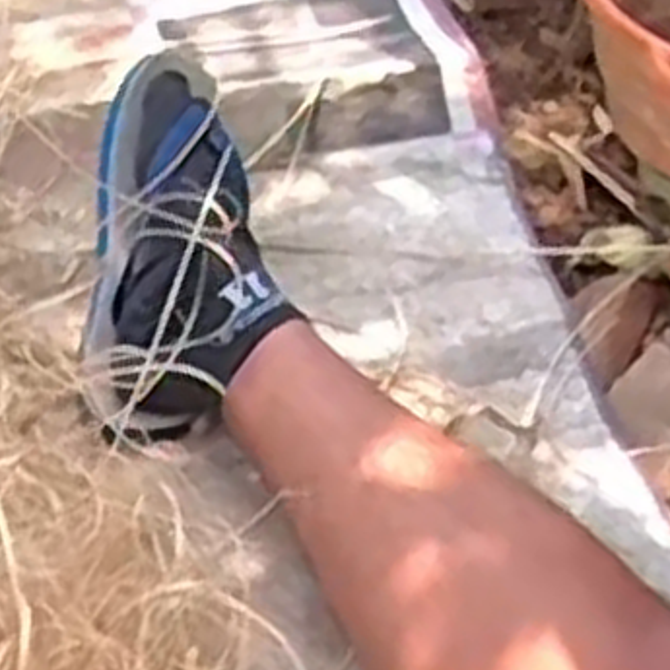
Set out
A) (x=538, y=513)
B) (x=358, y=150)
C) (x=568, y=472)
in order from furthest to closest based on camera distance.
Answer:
1. (x=358, y=150)
2. (x=568, y=472)
3. (x=538, y=513)

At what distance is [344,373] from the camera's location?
2.893ft

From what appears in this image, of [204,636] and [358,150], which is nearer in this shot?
[204,636]

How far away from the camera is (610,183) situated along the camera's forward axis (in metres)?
1.135

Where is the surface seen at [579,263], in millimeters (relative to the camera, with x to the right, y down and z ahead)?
(173, -51, 1062)

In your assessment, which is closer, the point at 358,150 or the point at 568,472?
the point at 568,472

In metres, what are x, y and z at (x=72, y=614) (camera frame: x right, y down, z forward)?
(-0.131, 0.138, 0.773)

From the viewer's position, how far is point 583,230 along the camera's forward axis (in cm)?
109.7

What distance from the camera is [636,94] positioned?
1089mm

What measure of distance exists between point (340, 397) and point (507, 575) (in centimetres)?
16.7

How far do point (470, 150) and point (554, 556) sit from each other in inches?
17.80

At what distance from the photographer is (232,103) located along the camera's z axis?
1.076 metres

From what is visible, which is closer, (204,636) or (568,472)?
(204,636)

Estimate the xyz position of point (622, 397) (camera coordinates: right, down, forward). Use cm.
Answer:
(18.6, 3.9, 98.6)

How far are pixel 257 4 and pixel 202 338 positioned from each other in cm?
41.6

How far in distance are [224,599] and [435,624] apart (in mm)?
137

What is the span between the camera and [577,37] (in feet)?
4.016

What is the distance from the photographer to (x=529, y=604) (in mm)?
723

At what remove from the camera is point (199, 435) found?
3.121 feet

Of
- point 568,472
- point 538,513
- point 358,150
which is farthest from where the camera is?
point 358,150

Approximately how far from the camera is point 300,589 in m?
0.862

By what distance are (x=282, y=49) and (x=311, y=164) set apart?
0.401 feet

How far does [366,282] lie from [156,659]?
33.0 centimetres
